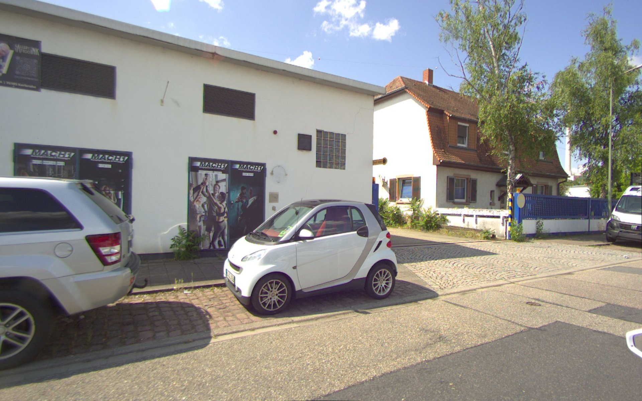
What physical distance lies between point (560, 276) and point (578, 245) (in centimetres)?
650

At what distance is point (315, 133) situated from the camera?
9103 millimetres

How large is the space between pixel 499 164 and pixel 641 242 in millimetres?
7791

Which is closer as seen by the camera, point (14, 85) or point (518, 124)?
point (14, 85)

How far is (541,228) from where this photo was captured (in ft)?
49.6

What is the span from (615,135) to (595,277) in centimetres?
1640

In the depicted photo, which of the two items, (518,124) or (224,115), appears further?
(518,124)

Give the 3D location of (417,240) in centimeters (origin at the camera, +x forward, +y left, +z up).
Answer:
(1222, -351, -134)

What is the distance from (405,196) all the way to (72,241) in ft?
60.1

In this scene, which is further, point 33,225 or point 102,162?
point 102,162

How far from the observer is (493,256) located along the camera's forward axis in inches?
363

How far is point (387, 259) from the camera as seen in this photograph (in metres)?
5.79

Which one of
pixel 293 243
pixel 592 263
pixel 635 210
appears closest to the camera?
pixel 293 243

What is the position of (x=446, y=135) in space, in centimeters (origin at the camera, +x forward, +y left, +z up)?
(1849, -694, 361)

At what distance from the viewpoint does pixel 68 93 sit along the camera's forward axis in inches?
249

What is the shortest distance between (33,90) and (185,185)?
307 cm

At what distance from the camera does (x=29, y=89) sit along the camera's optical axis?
6.03 metres

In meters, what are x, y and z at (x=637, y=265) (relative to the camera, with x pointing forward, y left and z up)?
(8.46, -8.08, -1.54)

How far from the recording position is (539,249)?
1088cm

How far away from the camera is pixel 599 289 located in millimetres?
5905

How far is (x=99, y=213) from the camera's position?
11.4ft

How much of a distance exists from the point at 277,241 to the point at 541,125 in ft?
49.4

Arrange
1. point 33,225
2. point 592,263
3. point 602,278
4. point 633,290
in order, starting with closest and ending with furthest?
point 33,225 < point 633,290 < point 602,278 < point 592,263
